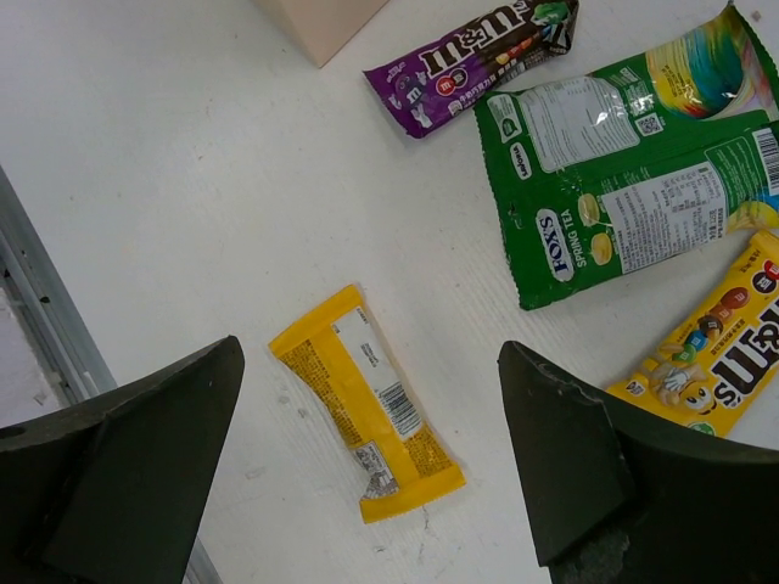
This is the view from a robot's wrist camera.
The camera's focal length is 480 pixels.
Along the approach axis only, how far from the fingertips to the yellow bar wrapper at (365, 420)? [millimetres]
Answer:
The yellow bar wrapper at (365, 420): 40 millimetres.
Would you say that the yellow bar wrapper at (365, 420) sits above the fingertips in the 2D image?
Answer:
No.
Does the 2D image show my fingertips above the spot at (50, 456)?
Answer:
Yes.
